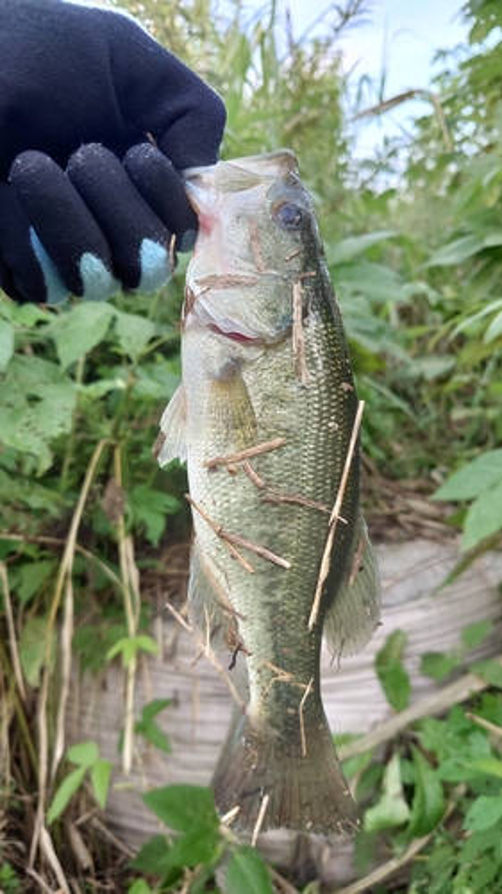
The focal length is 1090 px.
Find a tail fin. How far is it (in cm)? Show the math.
Position in the image: (283, 782)
Edges: (220, 760), (354, 805)
Span in pixels = √((354 - 220)² + (805 - 760)²) = 141 px
Physical span ≈ 5.4 cm
Distance = focal length × physical span / span in pixels = 1090 × 5.4 / 141 = 41.7 cm
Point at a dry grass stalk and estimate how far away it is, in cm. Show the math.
Position in the image: (336, 514)
Edges: (309, 628), (361, 401)
Span in pixels = √((361 - 309)² + (628 - 401)²) = 233 px
Physical span ≈ 8.5 cm
Distance = focal length × physical span / span in pixels = 1090 × 8.5 / 233 = 39.8 cm
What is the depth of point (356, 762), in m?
0.538
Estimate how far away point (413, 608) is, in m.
0.591
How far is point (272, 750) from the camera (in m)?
0.421
